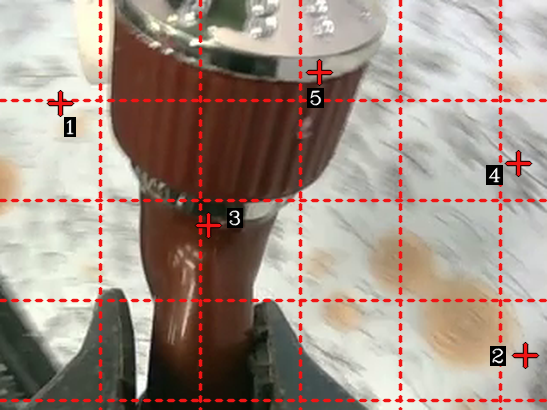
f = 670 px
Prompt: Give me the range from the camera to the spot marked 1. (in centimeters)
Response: 41.3

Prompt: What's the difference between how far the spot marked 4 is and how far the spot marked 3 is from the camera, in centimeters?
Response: 22.4

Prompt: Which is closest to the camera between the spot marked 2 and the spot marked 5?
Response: spot marked 5

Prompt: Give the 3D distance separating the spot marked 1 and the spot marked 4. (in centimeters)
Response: 26.6

